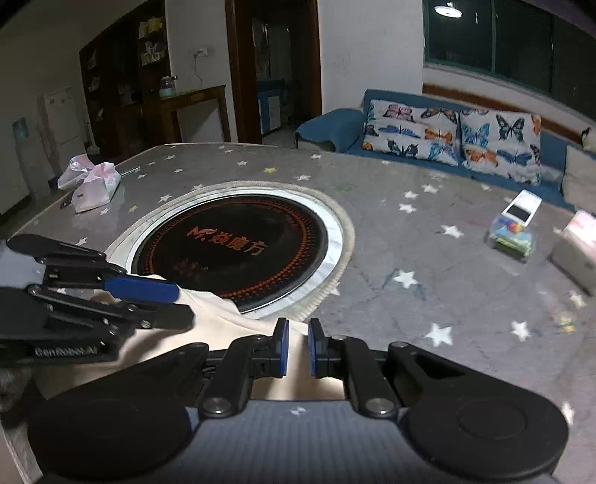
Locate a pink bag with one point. (93, 184)
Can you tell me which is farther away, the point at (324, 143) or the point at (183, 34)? the point at (183, 34)
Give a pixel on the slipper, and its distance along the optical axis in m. This image doesn't seem to have a slipper in it.
